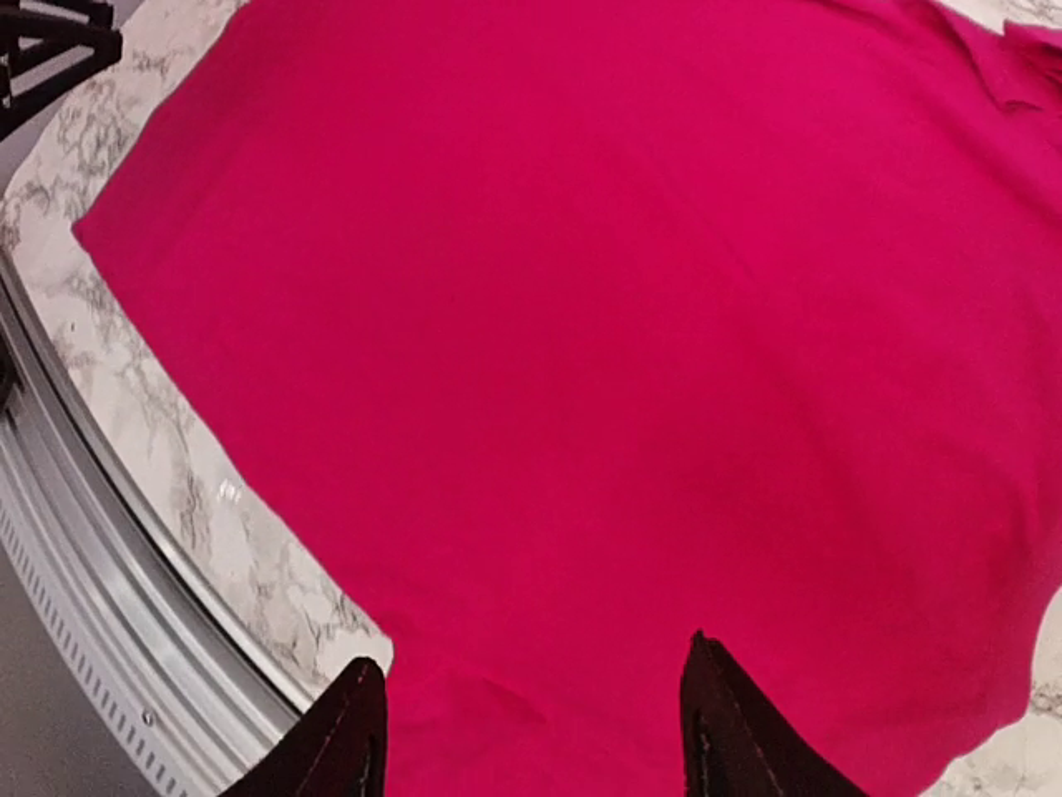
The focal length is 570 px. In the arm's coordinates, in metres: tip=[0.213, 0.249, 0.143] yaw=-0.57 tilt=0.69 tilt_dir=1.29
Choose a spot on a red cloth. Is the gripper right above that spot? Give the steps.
Red cloth: at (628, 324)
Spot straight below the gripper: (594, 587)
Error right in the picture ≈ 0.017 m
Error up in the picture ≈ 0.108 m
Picture right, in the arm's axes = (cos(yaw), sin(yaw)) = (cos(-0.57), sin(-0.57)) = (0.842, -0.540)
Picture up, in the arm's axes = (-sin(yaw), cos(yaw)) = (0.540, 0.842)
Move = error right × picture right + error up × picture up = 0.017 × (0.842, -0.540) + 0.108 × (0.540, 0.842) = (0.073, 0.082) m
Target = tip + move = (0.213, 0.249) + (0.073, 0.082) = (0.286, 0.331) m
Length of the move = √(0.073² + 0.082²) = 0.110 m
Lined up (within 0.02 m)? 0.110 ≥ 0.02, so no
